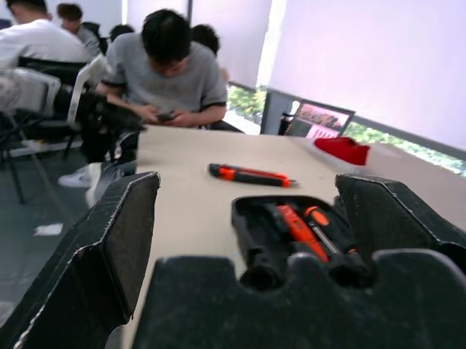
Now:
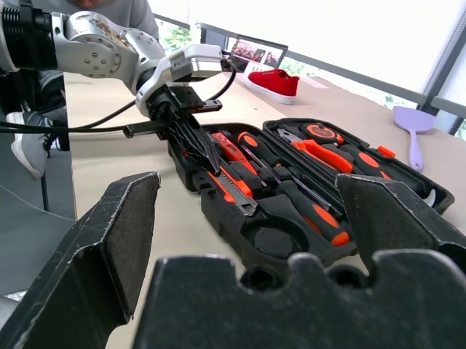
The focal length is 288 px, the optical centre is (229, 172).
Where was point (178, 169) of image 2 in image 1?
[239, 244]
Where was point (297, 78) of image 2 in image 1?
[367, 148]
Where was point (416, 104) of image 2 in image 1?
out of view
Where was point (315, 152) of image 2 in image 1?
hidden
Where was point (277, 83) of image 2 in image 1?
[344, 152]
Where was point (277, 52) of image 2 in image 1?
[343, 117]
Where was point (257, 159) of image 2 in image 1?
[328, 241]
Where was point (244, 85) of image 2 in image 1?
[306, 150]
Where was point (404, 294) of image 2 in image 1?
on the gripper
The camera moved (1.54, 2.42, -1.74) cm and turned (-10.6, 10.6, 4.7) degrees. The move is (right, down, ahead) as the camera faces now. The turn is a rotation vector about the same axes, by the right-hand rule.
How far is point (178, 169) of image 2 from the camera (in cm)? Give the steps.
In image 1: (239, 244)
Lens distortion: small
Without the rotation = (239, 244) rotated by (10.6, -10.6, -4.7) degrees = (189, 191)
Parallax in y = 191 - 169 = 22 px
Pixels from centre = 191 - 172 = 19 px
Depth = (focal length × move down - pixels from centre × move ahead) / parallax = (288 × 2.42 - 19 × (-1.74)) / 22 = (696.96 - (-33.06)) / 22 = 730.02 / 22 = 33.2 cm
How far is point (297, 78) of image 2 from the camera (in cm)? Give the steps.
In image 1: (367, 148)
Lens distortion: small
Without the rotation = (367, 148) rotated by (10.6, -10.6, -4.7) degrees = (305, 87)
Parallax in y = 87 - 78 = 9 px, too small to triangulate
Estimated depth ≈ 64.6 cm
